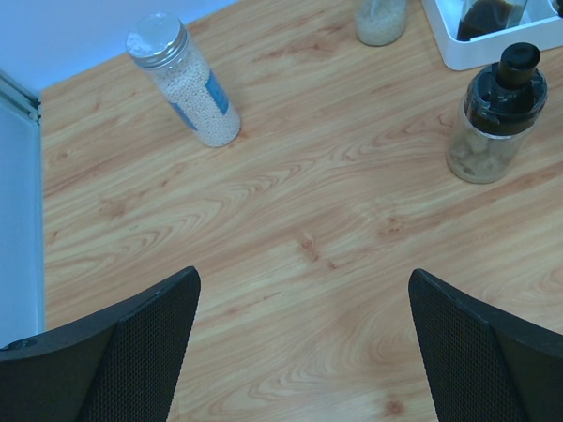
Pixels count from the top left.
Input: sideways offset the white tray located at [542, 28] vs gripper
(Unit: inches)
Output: right by 9.8 in
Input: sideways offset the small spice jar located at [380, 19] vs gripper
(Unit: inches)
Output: right by 3.4 in
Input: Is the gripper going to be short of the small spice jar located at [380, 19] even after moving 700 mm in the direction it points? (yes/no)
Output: no
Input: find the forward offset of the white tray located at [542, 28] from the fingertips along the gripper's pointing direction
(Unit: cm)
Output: 32.7 cm
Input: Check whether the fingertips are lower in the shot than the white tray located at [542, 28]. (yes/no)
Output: yes
